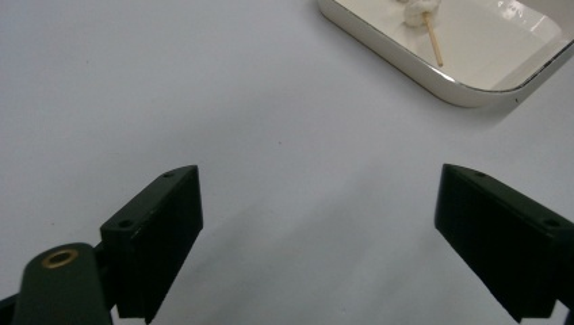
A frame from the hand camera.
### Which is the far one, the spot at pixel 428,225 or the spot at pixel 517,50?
The spot at pixel 517,50 is further.

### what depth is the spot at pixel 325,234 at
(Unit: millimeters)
123 mm from the camera.

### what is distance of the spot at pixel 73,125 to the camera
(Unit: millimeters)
146 mm, roughly.

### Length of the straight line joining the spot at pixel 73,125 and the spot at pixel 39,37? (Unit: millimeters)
Approximately 82 mm.

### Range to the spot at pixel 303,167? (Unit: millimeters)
Close to 140 mm.

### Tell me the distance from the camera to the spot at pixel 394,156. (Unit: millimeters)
It's roughly 146 mm from the lens.

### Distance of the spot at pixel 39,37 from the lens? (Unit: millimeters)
Roughly 180 mm.

